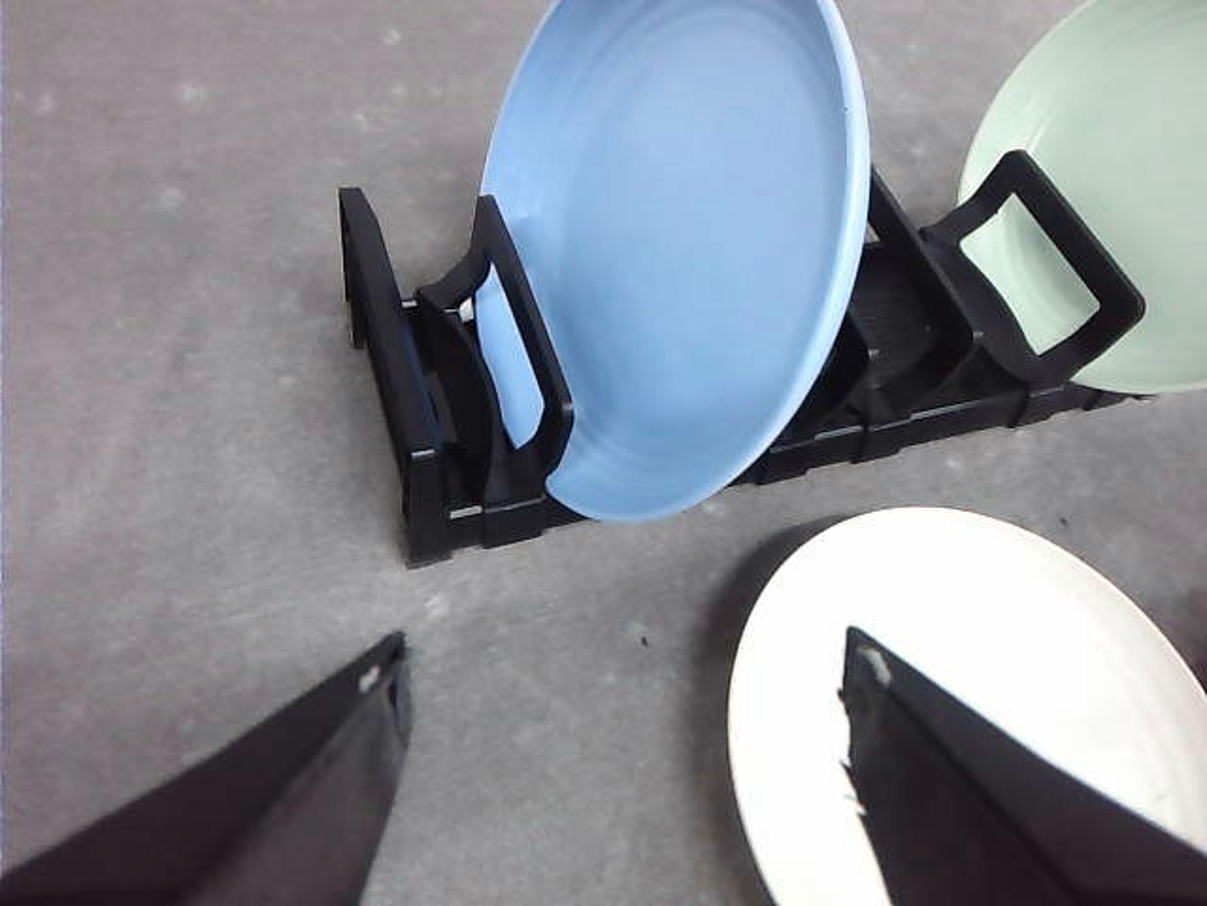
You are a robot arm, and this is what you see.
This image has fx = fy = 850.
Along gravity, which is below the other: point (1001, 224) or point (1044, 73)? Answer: Point (1001, 224)
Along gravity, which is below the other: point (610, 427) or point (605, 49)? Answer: Point (610, 427)
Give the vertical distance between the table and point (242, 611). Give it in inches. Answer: 0.0 in
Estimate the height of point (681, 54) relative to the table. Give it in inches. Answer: 5.5 in
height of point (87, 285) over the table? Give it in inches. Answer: 0.0 in
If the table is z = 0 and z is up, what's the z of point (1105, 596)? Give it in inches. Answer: 0.9 in
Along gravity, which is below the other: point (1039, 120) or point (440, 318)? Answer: Point (440, 318)
